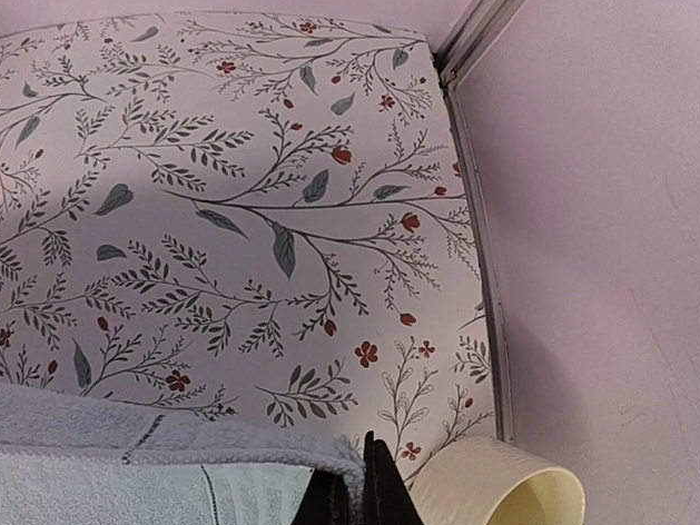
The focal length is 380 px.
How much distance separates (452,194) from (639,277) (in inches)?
6.43

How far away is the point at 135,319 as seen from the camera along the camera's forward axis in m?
0.218

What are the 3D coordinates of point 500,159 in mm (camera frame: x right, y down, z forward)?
(145, -99, 339)

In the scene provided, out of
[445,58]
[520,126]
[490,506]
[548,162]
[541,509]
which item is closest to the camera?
[490,506]

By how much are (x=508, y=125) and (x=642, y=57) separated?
15.7 centimetres

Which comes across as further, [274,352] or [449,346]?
[449,346]

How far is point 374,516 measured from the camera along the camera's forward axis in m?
0.062

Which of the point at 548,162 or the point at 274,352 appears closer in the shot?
the point at 274,352

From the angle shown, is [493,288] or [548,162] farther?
[493,288]

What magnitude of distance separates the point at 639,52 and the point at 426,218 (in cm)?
20.7

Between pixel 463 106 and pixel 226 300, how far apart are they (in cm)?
32.6

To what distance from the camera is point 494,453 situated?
214mm

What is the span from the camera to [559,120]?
0.262 m

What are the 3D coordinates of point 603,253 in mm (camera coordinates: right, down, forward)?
(183, -7, 232)

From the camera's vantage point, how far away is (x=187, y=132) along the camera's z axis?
0.258 m

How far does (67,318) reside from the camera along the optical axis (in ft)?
0.670

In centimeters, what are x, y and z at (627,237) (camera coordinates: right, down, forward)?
(18.8, -1.7, 21.1)

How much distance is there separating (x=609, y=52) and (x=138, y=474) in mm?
444

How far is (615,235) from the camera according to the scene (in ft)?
0.722

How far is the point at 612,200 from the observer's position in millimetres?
221

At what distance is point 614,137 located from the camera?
21.2 cm

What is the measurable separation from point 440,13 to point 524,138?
0.158m

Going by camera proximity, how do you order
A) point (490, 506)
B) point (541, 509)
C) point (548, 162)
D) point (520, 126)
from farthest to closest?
point (520, 126) → point (548, 162) → point (541, 509) → point (490, 506)
